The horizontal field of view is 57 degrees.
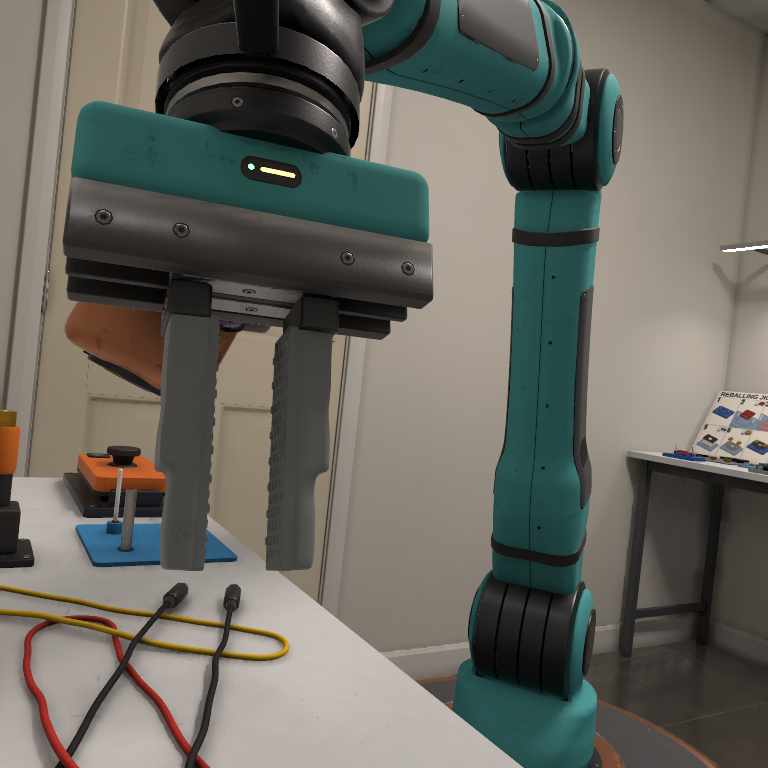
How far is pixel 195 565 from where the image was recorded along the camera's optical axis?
0.635 ft

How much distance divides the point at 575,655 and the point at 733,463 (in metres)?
1.934

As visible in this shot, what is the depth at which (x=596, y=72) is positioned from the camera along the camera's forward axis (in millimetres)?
699

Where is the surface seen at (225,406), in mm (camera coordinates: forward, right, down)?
(1855, -419, 60)

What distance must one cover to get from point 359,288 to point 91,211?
3.13 inches

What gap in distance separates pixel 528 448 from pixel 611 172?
31.1 centimetres

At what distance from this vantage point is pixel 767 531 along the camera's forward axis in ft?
8.820

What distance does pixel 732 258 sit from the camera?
286.8cm

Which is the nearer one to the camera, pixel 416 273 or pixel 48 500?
pixel 416 273

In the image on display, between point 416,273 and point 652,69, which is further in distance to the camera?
point 652,69

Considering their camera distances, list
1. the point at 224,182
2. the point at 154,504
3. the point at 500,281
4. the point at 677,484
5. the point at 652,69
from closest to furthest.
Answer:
the point at 224,182, the point at 154,504, the point at 500,281, the point at 652,69, the point at 677,484

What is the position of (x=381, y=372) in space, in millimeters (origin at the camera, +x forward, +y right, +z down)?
(2078, -7, -34)

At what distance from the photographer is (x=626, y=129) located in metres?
2.520

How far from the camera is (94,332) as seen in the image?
1.009ft

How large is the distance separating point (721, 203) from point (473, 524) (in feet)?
5.491

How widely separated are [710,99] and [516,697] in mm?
2655

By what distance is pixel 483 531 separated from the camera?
7.572 ft

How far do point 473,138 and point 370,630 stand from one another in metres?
1.546

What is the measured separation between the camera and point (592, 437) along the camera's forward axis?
2.532 meters

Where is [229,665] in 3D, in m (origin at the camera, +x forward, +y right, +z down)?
(0.406, -0.089, 0.163)

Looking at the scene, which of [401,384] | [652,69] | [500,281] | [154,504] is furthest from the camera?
[652,69]

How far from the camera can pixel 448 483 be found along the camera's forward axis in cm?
222.5

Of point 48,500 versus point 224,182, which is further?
point 48,500
